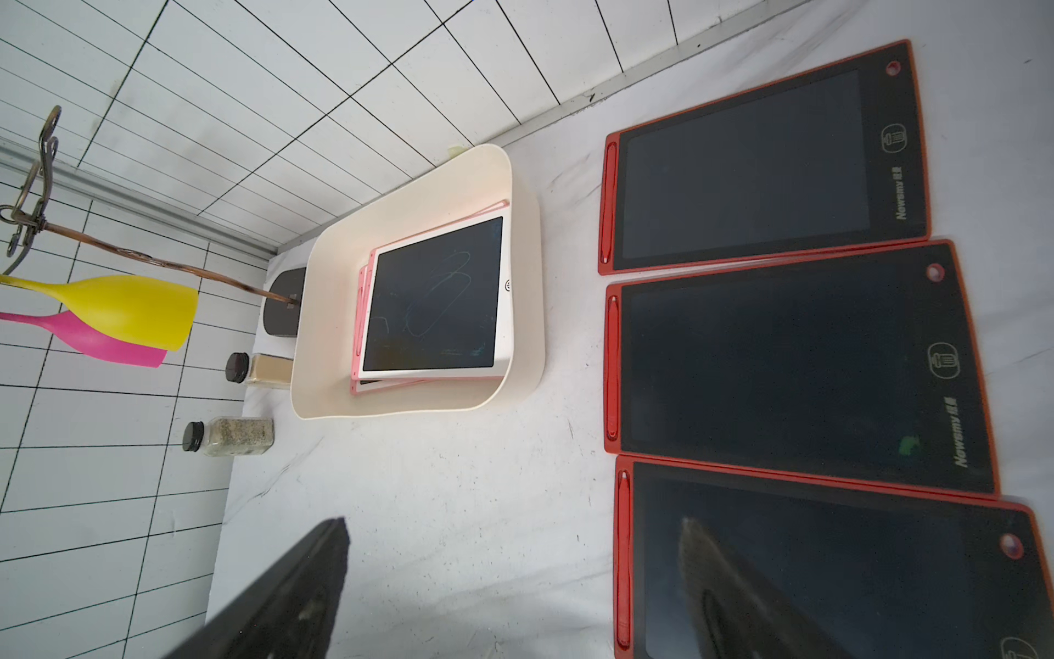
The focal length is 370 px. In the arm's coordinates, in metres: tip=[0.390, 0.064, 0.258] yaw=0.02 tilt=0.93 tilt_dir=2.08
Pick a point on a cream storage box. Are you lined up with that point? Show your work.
Cream storage box: at (526, 285)
Going straight down, the gripper lands at: (677, 488)
Error right in the image ≈ -0.105 m
Error up in the image ≈ 0.164 m
Image right, in the arm's axes = (cos(yaw), sin(yaw)) = (cos(0.02), sin(0.02)) = (1.000, 0.020)
Image up, in the arm's axes = (-sin(yaw), cos(yaw)) = (-0.020, 1.000)
Move = error right × image right + error up × image up = -0.105 × (1.000, 0.020) + 0.164 × (-0.020, 1.000) = (-0.108, 0.162) m
New position = tip + move = (0.390, 0.064) + (-0.108, 0.162) = (0.282, 0.226) m
Length of the move = √((-0.108)² + 0.162²) = 0.195 m
Lined up (within 0.02 m)? 0.195 ≥ 0.02, so no
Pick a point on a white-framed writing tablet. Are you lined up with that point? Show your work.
White-framed writing tablet: at (433, 294)
Going straight down, the gripper lands at: (677, 488)
Error right in the image ≈ -0.262 m
Error up in the image ≈ 0.203 m
Image right, in the arm's axes = (cos(yaw), sin(yaw)) = (cos(0.02), sin(0.02)) = (1.000, 0.020)
Image up, in the arm's axes = (-sin(yaw), cos(yaw)) = (-0.020, 1.000)
Move = error right × image right + error up × image up = -0.262 × (1.000, 0.020) + 0.203 × (-0.020, 1.000) = (-0.266, 0.198) m
New position = tip + move = (0.390, 0.064) + (-0.266, 0.198) = (0.124, 0.262) m
Length of the move = √((-0.266)² + 0.198²) = 0.332 m
Lined up (within 0.02 m)? 0.332 ≥ 0.02, so no
